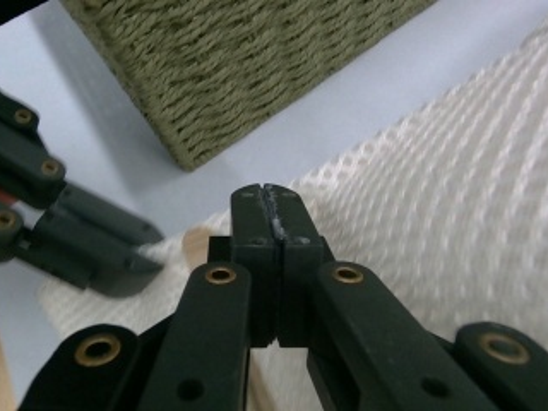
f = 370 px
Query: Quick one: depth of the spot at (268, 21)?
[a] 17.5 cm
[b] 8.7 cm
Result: a
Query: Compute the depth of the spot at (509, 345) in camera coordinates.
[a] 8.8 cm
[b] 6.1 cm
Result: b
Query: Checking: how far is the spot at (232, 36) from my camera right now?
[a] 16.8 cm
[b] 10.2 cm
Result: a
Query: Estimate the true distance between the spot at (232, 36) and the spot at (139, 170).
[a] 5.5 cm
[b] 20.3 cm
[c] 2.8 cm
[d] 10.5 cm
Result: d
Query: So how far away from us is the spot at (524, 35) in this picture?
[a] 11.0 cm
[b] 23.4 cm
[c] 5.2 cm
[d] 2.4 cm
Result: b
